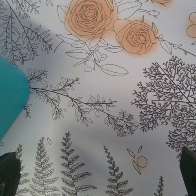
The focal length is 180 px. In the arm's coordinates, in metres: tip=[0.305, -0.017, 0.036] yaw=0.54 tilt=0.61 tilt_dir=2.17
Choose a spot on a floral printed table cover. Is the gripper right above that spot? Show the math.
Floral printed table cover: at (171, 102)
Spot straight below the gripper: (105, 154)
Error right in the image ≈ 0.047 m
Error up in the image ≈ 0.036 m
Image right, in the arm's axes = (cos(yaw), sin(yaw)) = (cos(0.54), sin(0.54)) = (0.858, 0.514)
Image up, in the arm's axes = (-sin(yaw), cos(yaw)) = (-0.514, 0.858)
Move = error right × image right + error up × image up = 0.047 × (0.858, 0.514) + 0.036 × (-0.514, 0.858) = (0.022, 0.055) m
Goal = tip + move = (0.305, -0.017) + (0.022, 0.055) = (0.327, 0.038) m
Length of the move = √(0.022² + 0.055²) = 0.059 m
Lined up (within 0.02 m)? 0.059 ≥ 0.02, so no
